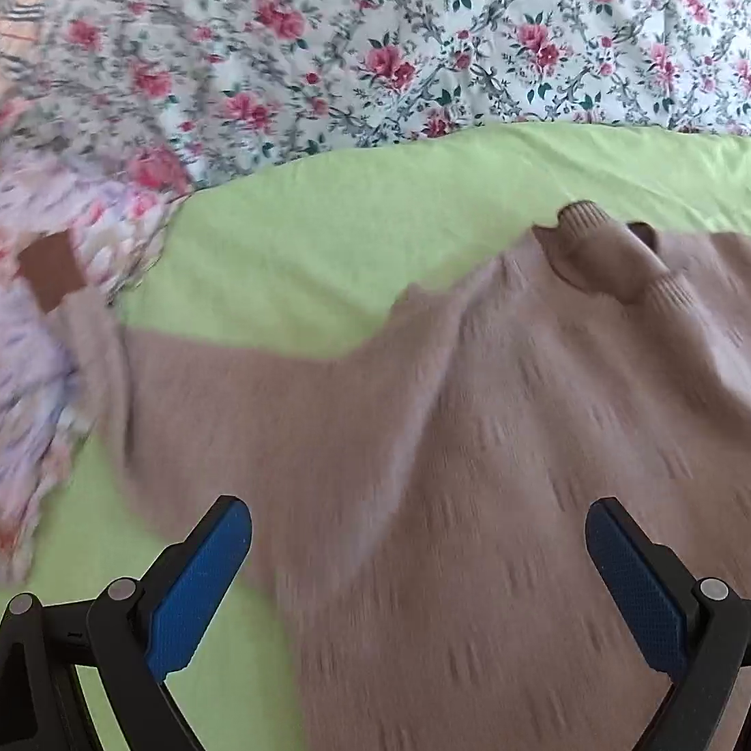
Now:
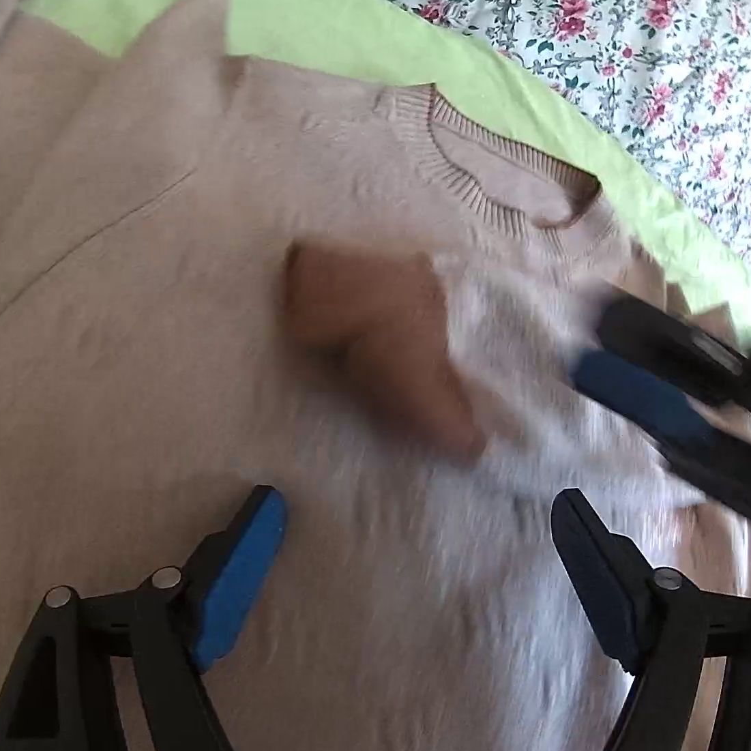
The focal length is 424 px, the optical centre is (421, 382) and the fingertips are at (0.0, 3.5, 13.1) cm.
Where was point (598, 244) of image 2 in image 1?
[693, 280]
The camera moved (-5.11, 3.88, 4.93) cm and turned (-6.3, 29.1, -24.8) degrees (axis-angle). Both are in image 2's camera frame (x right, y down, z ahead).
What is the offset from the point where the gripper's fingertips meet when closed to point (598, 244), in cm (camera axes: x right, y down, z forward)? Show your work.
Match in image 1: (693, 280)
Lens distortion: too large to triangulate
Depth ≈ 30.5 cm
Right of the camera ≈ 14.2 cm
Down from the camera ≈ -11.0 cm
Offset = (right, down, depth) − fingertips = (14.2, -11.0, 30.5) − (0.0, 3.5, 13.1) = (14.2, -14.5, 17.4) cm
Would the fingertips close on that exact spot? no
